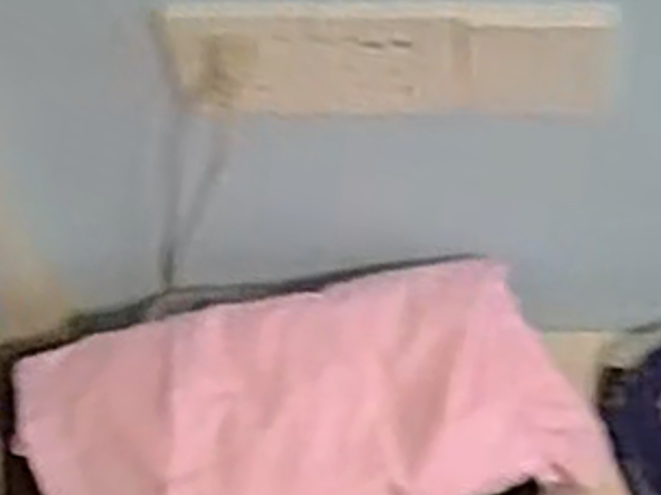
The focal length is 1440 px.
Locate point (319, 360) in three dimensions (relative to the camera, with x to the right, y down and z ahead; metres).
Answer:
(-0.007, 0.073, 0.930)

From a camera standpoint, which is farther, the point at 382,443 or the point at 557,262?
the point at 557,262

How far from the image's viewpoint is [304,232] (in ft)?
3.64

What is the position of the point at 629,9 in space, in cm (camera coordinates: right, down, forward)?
(22.2, -17.7, 105.6)

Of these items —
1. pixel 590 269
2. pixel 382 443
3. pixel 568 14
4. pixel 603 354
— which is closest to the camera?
pixel 568 14

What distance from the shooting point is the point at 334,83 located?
828mm

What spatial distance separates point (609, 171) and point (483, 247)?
0.376 ft

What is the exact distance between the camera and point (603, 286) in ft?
3.70

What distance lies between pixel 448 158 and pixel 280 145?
13.4 cm

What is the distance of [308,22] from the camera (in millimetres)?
813

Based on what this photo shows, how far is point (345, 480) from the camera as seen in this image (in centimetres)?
89.8

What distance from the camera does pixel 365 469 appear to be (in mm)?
897

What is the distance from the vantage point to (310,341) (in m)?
0.94

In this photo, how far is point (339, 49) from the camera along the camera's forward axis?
2.686 feet

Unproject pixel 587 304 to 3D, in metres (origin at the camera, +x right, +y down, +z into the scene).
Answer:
(0.204, 0.045, 1.133)

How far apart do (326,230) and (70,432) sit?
27.7 centimetres

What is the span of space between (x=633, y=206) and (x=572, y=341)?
13.8cm

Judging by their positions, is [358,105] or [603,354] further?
[603,354]

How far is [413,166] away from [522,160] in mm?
85

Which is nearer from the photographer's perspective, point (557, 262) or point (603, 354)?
point (603, 354)

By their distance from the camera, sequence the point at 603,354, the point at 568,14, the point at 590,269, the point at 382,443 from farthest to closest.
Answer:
the point at 590,269
the point at 603,354
the point at 382,443
the point at 568,14

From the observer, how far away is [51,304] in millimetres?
1044

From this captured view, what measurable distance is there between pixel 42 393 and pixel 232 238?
0.21 m
